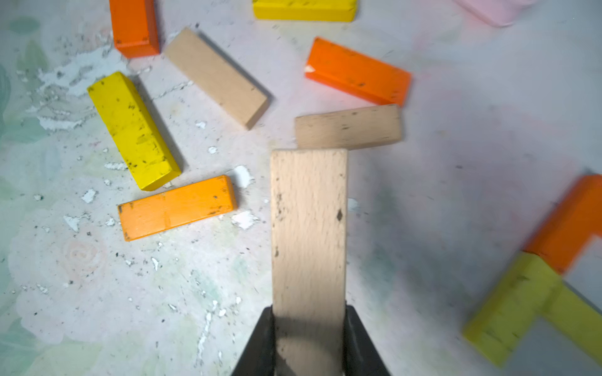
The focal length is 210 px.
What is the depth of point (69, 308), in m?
0.174
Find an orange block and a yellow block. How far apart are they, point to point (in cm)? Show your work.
Orange block: at (337, 67), depth: about 18.2 cm
Yellow block: at (153, 167), depth: about 16.9 cm
Gap in the image plane: about 17.1 cm
Depth gap = 18.2 - 16.9 = 1.3 cm
Distance = sqrt(gap in the image plane^2 + depth gap^2) = sqrt(17.1^2 + 1.3^2) = 17.1 cm
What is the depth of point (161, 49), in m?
0.190
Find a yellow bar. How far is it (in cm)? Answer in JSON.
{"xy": [264, 13], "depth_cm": 18.9}
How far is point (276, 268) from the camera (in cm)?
7.9
